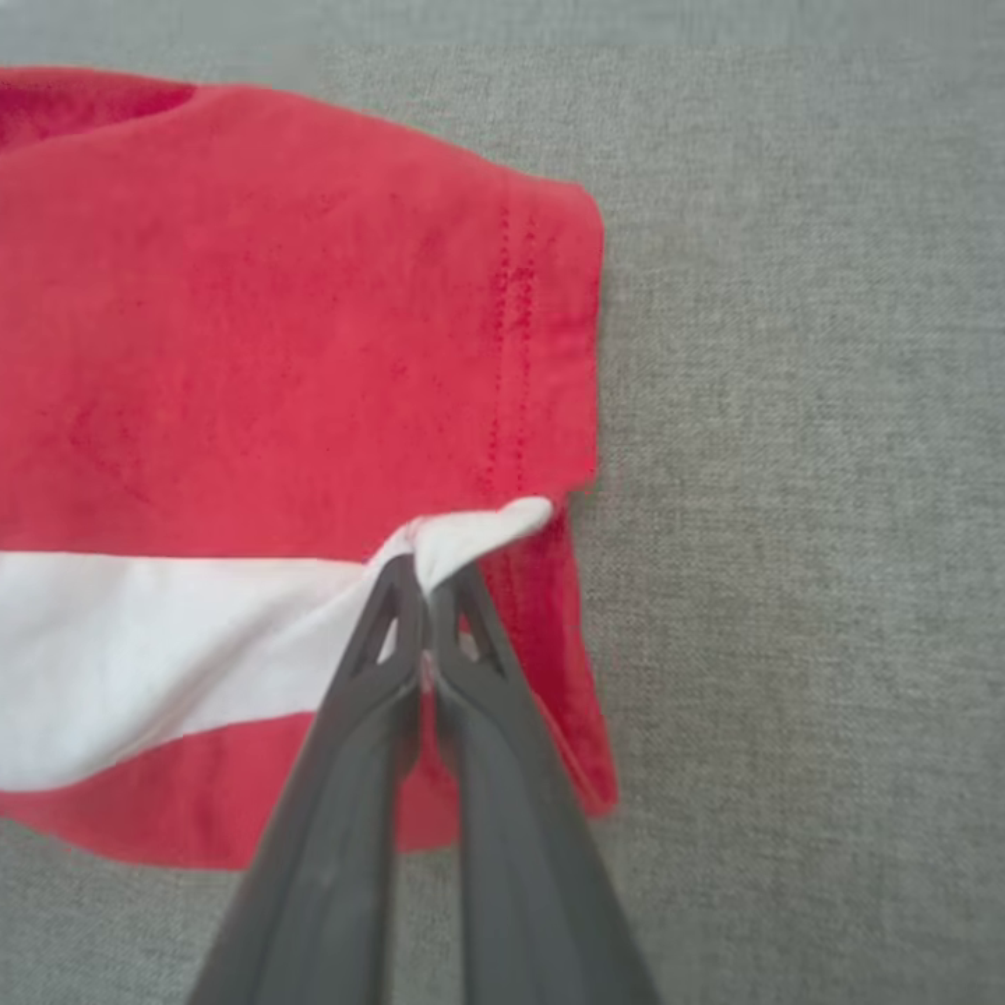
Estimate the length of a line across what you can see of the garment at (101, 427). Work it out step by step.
Physical span ~ 14.6 cm
Opposite edges: (58, 833), (138, 78)
Span in the image = sqrt((138 - 58)**2 + (833 - 78)**2) = 759 px
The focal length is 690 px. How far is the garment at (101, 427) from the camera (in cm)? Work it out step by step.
Distance = focal length * physical span / span in the image = 690 * 14.6 / 759 = 13.3 cm
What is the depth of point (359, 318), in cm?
13.0
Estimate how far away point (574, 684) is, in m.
0.118
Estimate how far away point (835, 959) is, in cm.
10.2
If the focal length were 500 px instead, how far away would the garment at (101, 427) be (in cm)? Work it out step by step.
Distance = focal length * physical span / span in the image = 500 * 14.6 / 759 = 9.6 cm
